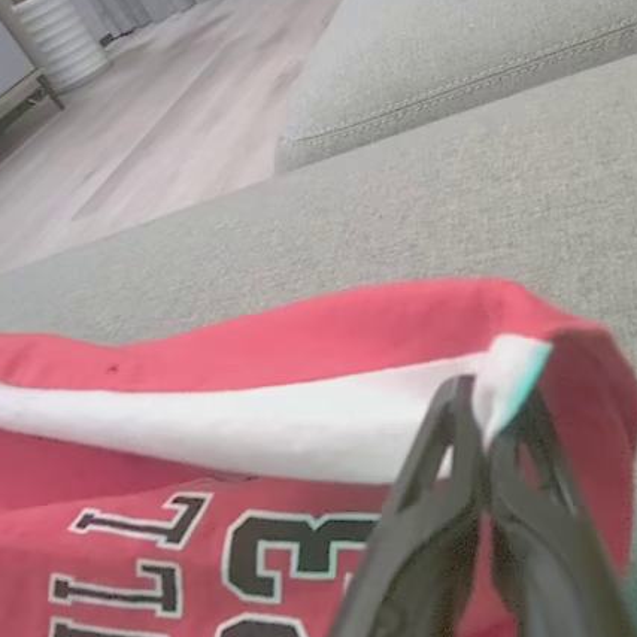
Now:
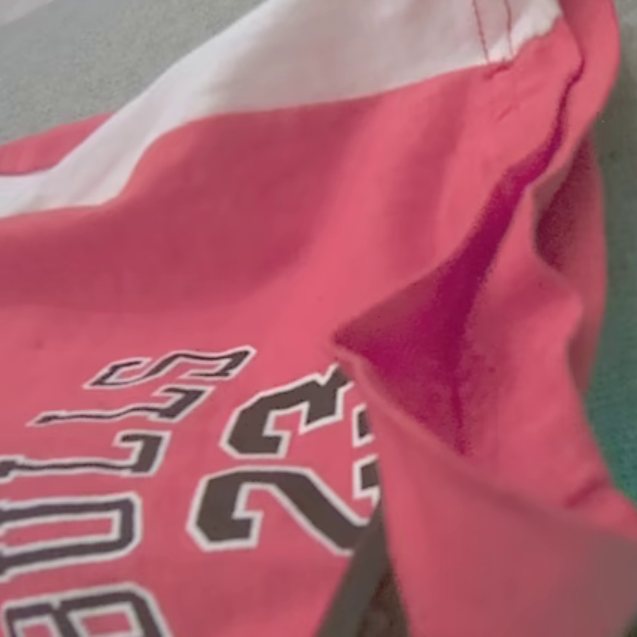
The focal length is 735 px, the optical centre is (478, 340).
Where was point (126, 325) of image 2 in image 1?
hidden
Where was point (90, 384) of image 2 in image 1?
hidden
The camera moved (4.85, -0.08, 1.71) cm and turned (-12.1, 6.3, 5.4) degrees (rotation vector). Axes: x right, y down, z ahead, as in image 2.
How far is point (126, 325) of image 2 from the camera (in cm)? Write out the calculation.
In image 1: hidden, so can't triangulate
Depth by eye ≈ 13.9 cm
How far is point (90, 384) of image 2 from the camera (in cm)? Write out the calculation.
In image 1: hidden, so can't triangulate
Depth by eye ≈ 13.1 cm
